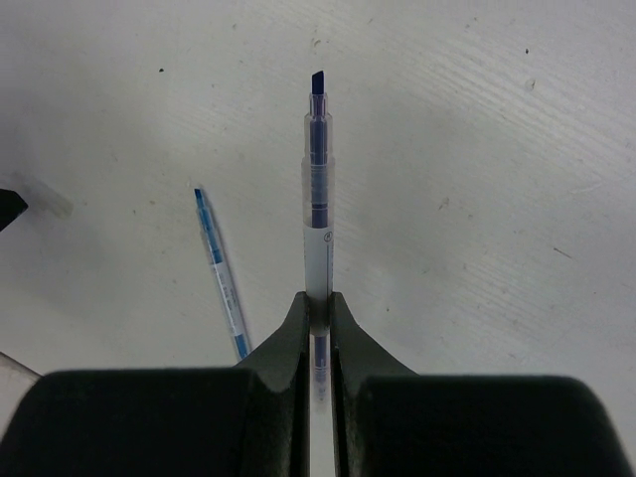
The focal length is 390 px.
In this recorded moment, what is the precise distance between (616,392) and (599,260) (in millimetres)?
77

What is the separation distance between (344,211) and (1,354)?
12.14 inches

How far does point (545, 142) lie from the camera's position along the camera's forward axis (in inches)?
7.06

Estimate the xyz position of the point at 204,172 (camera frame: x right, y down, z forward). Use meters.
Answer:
(-0.069, -0.041, 0.222)

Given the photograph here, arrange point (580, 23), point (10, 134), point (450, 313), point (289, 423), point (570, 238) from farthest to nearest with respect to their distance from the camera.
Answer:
point (10, 134) > point (450, 313) > point (570, 238) > point (580, 23) > point (289, 423)

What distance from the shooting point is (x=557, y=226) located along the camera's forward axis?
18.9 cm

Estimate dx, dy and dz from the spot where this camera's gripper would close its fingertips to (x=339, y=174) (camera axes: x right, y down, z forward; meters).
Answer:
(0.008, -0.055, 0.056)

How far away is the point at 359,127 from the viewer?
0.196 m

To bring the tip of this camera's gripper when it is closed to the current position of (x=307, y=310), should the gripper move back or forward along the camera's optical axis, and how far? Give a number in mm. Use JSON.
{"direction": "back", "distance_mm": 25}

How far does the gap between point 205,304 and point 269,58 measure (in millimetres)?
151

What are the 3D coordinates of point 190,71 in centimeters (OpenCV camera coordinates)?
(-7.2, -9.2, 20.6)

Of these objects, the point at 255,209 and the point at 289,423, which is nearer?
the point at 289,423

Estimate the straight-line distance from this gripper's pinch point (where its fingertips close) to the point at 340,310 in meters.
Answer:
0.030

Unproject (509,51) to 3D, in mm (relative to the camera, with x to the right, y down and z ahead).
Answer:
(81, -86, 171)

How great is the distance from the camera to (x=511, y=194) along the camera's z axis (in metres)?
0.189

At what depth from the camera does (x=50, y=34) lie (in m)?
0.218

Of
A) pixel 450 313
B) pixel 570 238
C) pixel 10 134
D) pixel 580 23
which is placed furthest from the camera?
pixel 10 134

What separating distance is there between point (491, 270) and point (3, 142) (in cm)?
30.7

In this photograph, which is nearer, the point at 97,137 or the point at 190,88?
the point at 190,88

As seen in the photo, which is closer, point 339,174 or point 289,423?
point 289,423

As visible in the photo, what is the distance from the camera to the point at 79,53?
217 millimetres

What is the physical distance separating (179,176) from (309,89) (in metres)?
0.091

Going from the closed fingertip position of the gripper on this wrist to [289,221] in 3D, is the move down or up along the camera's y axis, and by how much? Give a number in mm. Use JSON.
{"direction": "up", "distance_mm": 31}

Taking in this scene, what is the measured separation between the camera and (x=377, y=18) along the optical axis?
17.9 cm

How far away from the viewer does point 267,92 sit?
0.201 meters

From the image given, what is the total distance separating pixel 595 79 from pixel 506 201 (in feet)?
0.204

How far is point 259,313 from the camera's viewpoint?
0.243 meters
